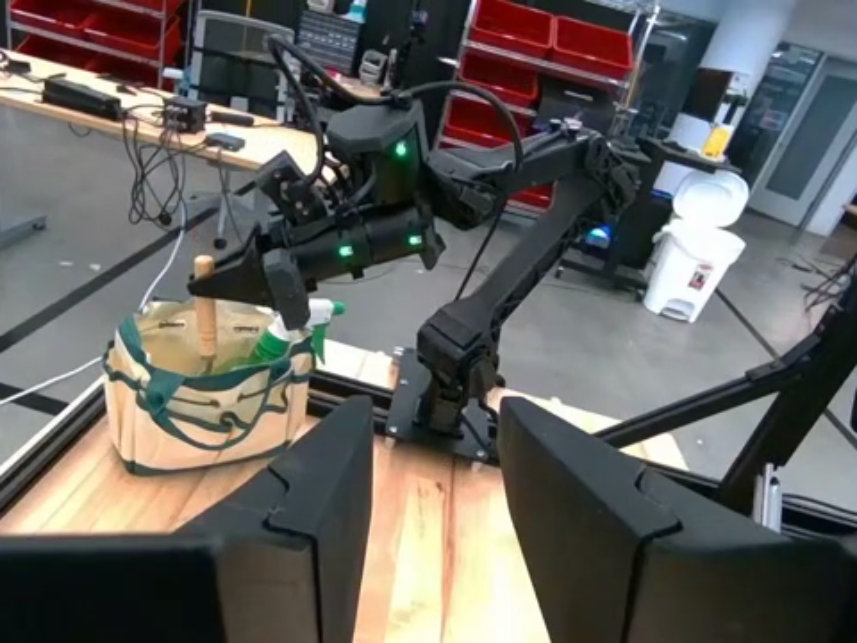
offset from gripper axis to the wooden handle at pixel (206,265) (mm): left 165; down 63
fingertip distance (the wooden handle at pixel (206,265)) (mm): 422
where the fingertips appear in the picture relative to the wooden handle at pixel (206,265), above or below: below
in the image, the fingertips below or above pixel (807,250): below
